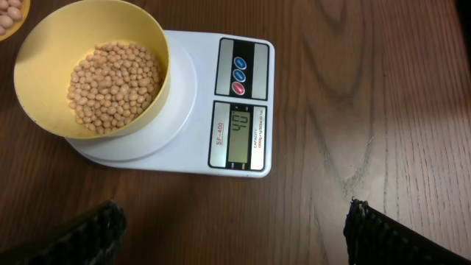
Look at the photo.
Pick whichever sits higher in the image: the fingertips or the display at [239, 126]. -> the display at [239, 126]
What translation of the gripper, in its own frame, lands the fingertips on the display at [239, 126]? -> 0.3 centimeters to the right, then 2.9 centimeters down, then 14.9 centimeters forward
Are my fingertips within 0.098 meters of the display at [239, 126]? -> nope
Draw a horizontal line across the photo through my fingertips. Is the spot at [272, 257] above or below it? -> below
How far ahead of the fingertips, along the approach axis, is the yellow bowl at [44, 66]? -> around 13.3 centimeters
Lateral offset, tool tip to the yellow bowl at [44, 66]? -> 16.2 centimeters to the left
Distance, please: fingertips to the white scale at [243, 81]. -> around 18.2 centimeters
